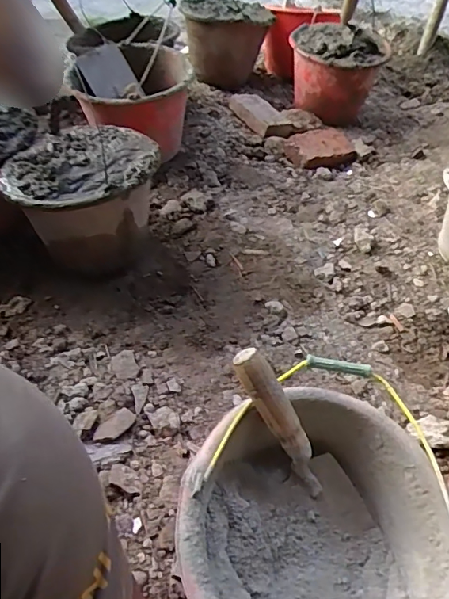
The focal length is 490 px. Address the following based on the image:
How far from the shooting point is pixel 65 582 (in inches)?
9.15

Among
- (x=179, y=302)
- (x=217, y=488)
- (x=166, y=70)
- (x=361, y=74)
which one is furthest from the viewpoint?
(x=361, y=74)

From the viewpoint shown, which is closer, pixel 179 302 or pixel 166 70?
pixel 179 302

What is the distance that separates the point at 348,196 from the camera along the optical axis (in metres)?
1.154

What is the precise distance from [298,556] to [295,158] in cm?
96.5

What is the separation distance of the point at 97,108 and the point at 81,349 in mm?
518

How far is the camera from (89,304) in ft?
2.962

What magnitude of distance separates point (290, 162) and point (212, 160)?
0.201 m

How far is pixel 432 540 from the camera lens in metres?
0.511

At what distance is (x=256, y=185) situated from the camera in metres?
1.155

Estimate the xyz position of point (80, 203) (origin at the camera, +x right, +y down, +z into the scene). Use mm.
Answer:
(-234, -156, 788)

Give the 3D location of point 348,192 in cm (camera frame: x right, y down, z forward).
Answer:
(29.8, -25.7, 116.9)

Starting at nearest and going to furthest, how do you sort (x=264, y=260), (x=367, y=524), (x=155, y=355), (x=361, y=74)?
(x=367, y=524), (x=155, y=355), (x=264, y=260), (x=361, y=74)

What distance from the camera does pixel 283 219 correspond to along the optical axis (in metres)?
1.090

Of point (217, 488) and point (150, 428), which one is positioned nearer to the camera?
point (217, 488)

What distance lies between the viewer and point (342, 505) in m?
0.589

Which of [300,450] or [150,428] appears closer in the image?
[300,450]

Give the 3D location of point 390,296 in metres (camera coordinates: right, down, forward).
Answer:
(0.323, -0.006, 0.956)

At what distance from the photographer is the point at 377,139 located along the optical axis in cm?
141.0

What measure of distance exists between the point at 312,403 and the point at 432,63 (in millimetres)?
1701

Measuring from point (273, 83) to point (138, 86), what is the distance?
0.683 metres

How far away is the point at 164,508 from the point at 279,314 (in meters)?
0.400

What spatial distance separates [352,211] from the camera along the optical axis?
1125 millimetres
